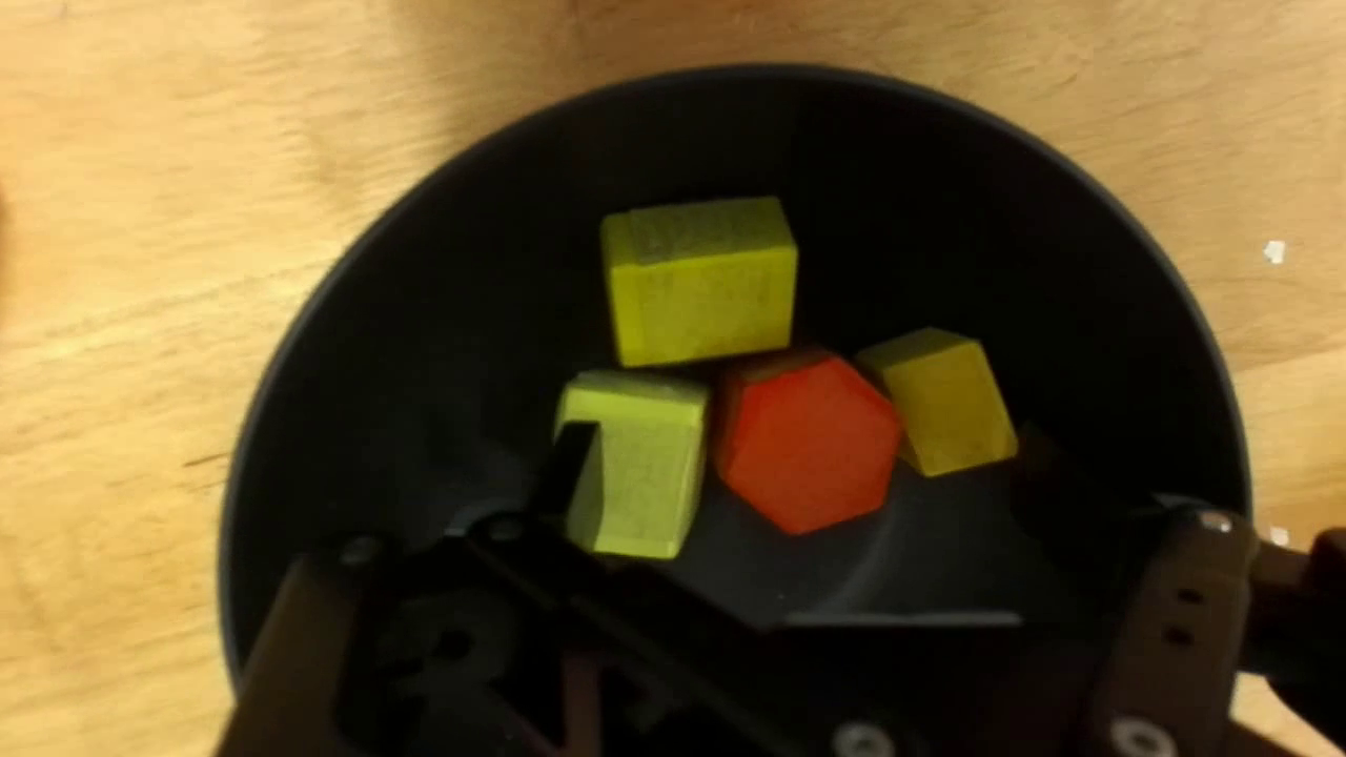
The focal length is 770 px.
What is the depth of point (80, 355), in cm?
17.4
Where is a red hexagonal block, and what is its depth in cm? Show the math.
Position in the image: (811, 427)
Endpoints: (715, 465), (895, 414)
Span in pixels = sqrt((895 - 715)**2 + (465 - 414)**2) = 187 px
True span ~ 3.8 cm
Distance from the camera = focal length * true span / span in pixels = 770 * 3.8 / 187 = 15.6 cm
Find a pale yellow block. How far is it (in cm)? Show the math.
Position in the image: (932, 369)
Endpoints: (911, 334), (964, 468)
Span in pixels = sqrt((964 - 911)**2 + (468 - 334)**2) = 144 px
True span ~ 3.1 cm
Distance from the camera = focal length * true span / span in pixels = 770 * 3.1 / 144 = 16.6 cm
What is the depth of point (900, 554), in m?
0.19
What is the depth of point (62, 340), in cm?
17.3
